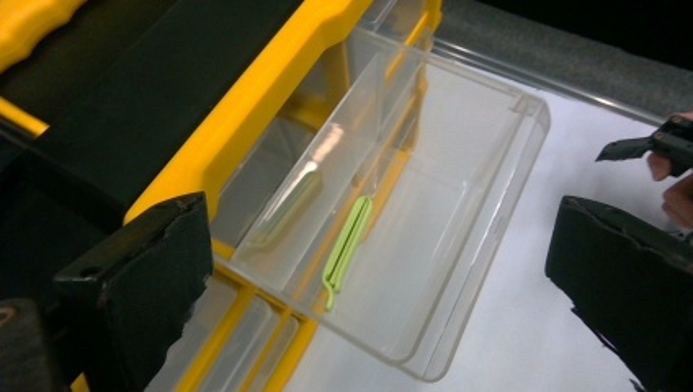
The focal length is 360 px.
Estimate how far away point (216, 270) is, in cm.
16.7
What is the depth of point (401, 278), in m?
0.41
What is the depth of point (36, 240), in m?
0.12
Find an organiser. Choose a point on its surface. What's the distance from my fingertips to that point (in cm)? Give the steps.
Where the fingertips would meet: pixel (376, 219), depth: about 11.4 cm
Organiser: pixel (433, 240), depth: about 42.1 cm
Forward = object depth - fingertip depth = 42.1 - 11.4 = 30.7 cm
Right of the fingertips: about 9.4 cm
Down from the fingertips: about 4.5 cm
Distance = sqrt(forward^2 + right^2 + down^2) = sqrt(30.7^2 + 9.4^2 + 4.5^2) = 32.4 cm
